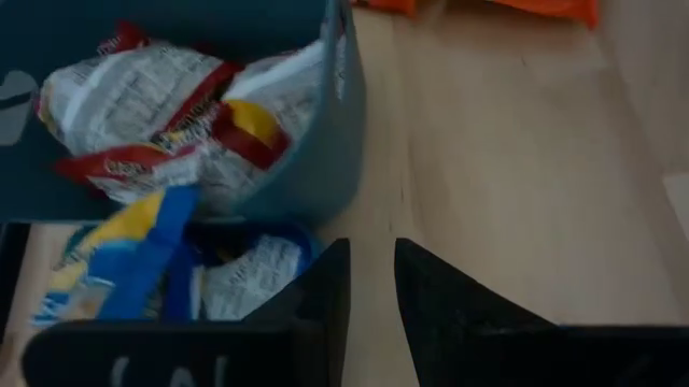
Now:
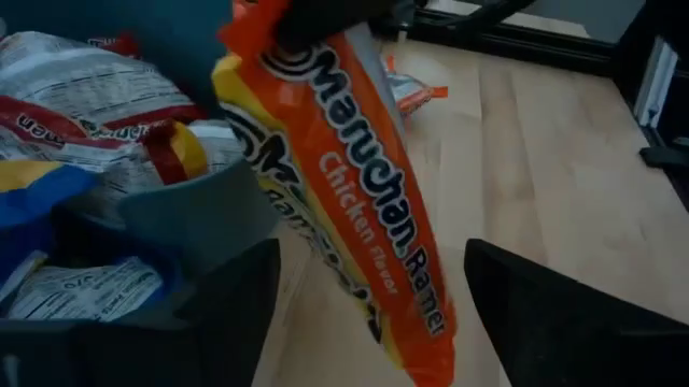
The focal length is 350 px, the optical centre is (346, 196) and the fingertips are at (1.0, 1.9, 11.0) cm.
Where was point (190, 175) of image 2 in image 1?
[271, 145]
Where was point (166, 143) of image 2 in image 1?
[231, 125]
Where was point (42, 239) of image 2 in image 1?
[192, 255]
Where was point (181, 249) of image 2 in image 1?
[298, 213]
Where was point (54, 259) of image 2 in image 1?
[208, 263]
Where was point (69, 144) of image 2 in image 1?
[156, 166]
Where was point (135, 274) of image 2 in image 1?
[274, 250]
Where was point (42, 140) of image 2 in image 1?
[135, 174]
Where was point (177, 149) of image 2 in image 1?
[244, 125]
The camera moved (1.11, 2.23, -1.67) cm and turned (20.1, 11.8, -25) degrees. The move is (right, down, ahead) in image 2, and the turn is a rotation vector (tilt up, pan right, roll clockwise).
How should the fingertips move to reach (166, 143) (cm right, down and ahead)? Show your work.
Match in image 1: (231, 125)
Lens distortion: small
With the camera's turn undone = (231, 125) rotated by (-20.1, -11.8, 25) degrees = (169, 184)
Parallax in y = 184 − 143 = 41 px
Pixels from centre = 184 − 196 = -12 px
Depth = (focal length × move down − pixels from centre × move ahead) ÷ parallax = (350 × 2.23 − (-12) × (-1.67)) ÷ 41 = (780.5 − 20.04) ÷ 41 = 760.46 ÷ 41 = 18.5 cm
Right of the camera = (x − centre x) × depth ÷ focal length = (166 − 346) × 18.5 ÷ 350 = -9.5 cm
Down from the camera = (y − centre y) × depth ÷ focal length = (143 − 196) × 18.5 ÷ 350 = -2.8 cm
From the fingertips = (right, down, depth) − fingertips = (-9.5, -2.8, 18.5) − (1.0, 1.9, 11.0) = (-10.5, -4.7, 7.5) cm
Between the fingers? no
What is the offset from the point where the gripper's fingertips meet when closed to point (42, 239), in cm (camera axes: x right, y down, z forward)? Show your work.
Match in image 1: (192, 255)
Lens distortion: small
With the camera's turn undone = (192, 255) rotated by (-20.1, -11.8, 25) degrees = (32, 298)
Parallax in y = 298 − 239 = 59 px
Pixels from centre = 298 − 196 = 102 px
Depth = (focal length × move down − pixels from centre × move ahead) ÷ parallax = (350 × 2.23 − 102 × (-1.67)) ÷ 59 = (780.5 − (-170.34)) ÷ 59 = 950.84 ÷ 59 = 16.1 cm
Right of the camera ≈ -14.2 cm
Down from the camera ≈ 2.0 cm
From the fingertips = (right, down, depth) − fingertips = (-14.2, 2.0, 16.1) − (1.0, 1.9, 11.0) = (-15.2, 0.1, 5.1) cm
Between the fingers? no
